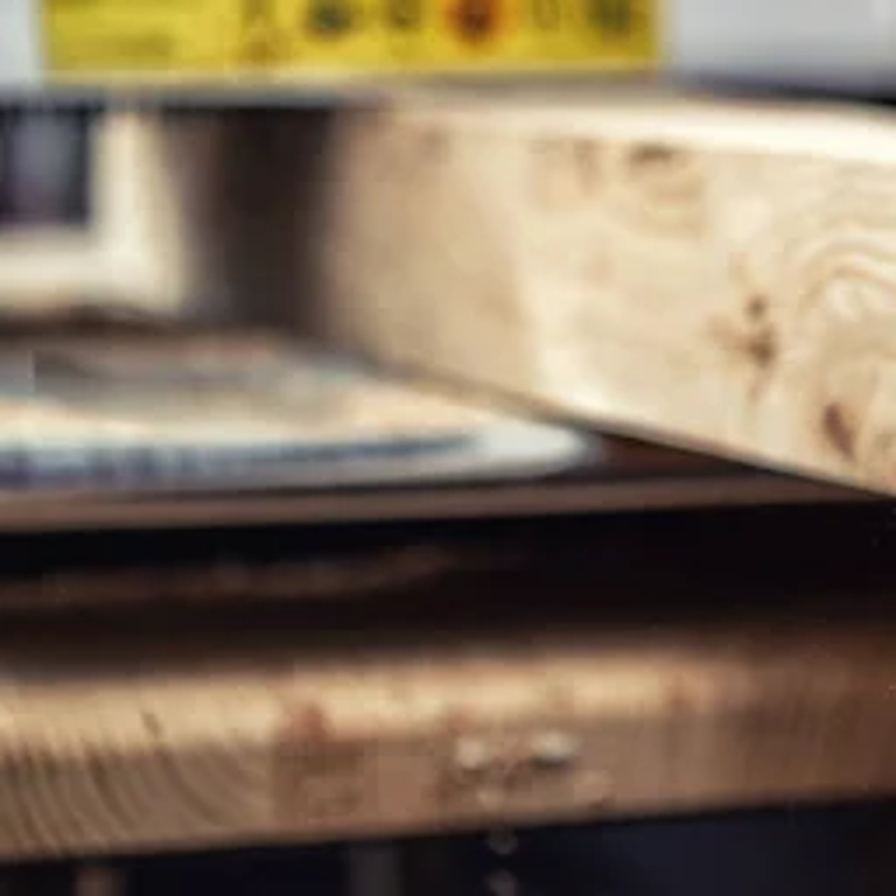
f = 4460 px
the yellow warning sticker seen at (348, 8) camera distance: 149 centimetres
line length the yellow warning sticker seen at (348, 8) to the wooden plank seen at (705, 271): 34 centimetres
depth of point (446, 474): 122 centimetres
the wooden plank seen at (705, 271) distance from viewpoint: 119 centimetres
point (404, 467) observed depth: 122 centimetres
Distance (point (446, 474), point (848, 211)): 16 centimetres
